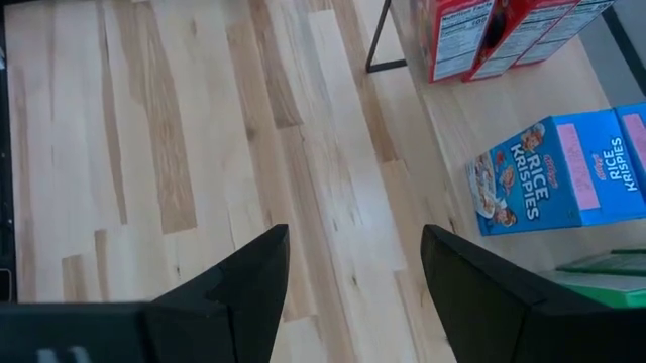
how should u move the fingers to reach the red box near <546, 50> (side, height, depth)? 21 cm to the right, then 7 cm up, then 25 cm forward
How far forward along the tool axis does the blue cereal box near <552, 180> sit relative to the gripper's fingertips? 10 cm
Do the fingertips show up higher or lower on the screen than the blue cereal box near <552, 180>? lower
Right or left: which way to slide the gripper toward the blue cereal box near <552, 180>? right
